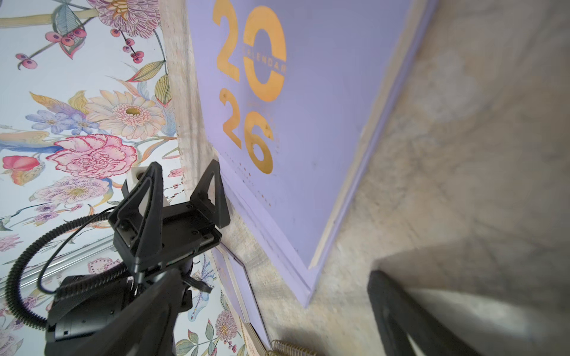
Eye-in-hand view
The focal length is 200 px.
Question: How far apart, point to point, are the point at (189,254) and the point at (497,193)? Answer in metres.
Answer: around 0.244 m

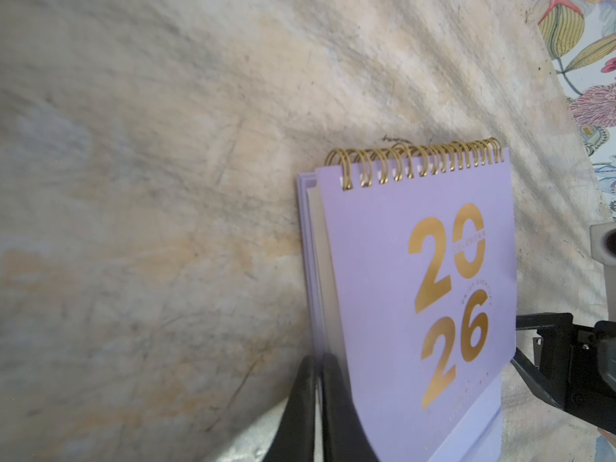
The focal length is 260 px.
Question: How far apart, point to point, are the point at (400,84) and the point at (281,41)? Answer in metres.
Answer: around 0.063 m

